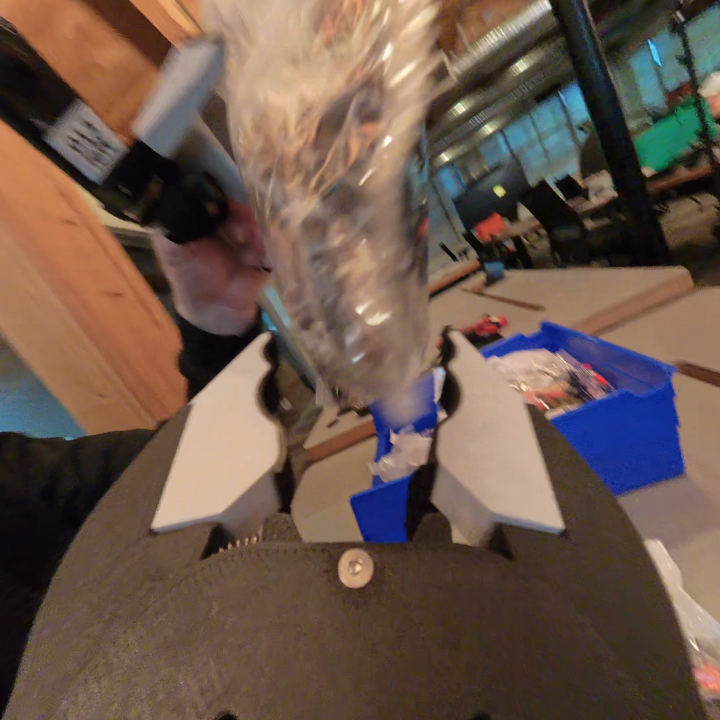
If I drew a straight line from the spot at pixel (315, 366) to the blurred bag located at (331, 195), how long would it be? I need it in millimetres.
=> 55 millimetres
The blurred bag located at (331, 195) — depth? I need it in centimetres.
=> 8 centimetres
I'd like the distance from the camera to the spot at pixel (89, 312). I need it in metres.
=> 0.51 metres
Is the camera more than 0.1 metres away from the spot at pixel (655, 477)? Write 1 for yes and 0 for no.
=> 1
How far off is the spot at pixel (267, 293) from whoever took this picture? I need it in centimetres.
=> 449 centimetres
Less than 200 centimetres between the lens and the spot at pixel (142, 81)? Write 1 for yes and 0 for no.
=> 0
